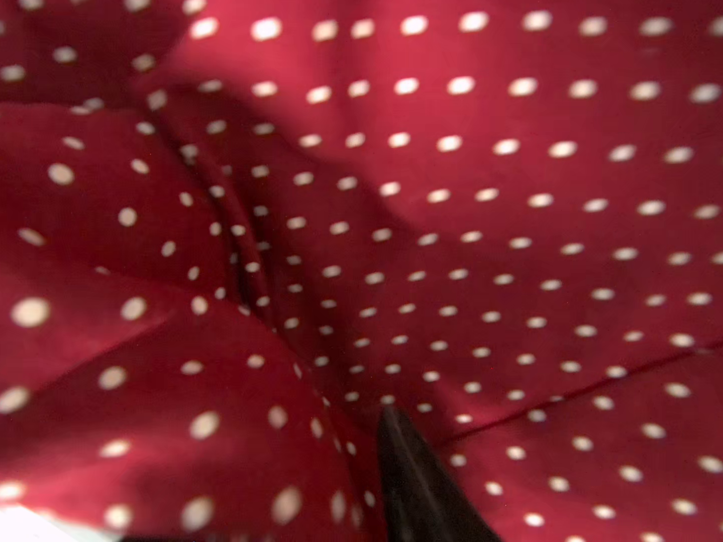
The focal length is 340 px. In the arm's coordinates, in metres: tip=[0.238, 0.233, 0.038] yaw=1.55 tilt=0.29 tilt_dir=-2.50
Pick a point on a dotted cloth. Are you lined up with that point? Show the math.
Dotted cloth: pixel (440, 237)
Spot straight below the gripper: (334, 358)
Offset right in the image: about 0.034 m
Offset up in the image: about 0.046 m
Image right, in the arm's axes = (cos(yaw), sin(yaw)) = (cos(1.55), sin(1.55)) = (0.021, 1.000)
Image up, in the arm's axes = (-sin(yaw), cos(yaw)) = (-1.000, 0.021)
Move = offset right * image right + offset up * image up = 0.034 * (0.021, 1.000) + 0.046 * (-1.000, 0.021) = (-0.045, 0.035) m
Target = tip + move = (0.238, 0.233) + (-0.045, 0.035) = (0.193, 0.268) m
Distance to move = sqrt((-0.045)^2 + 0.035^2) = 0.057 m
Lined up (within 0.02 m)? 0.057 >= 0.02, so no
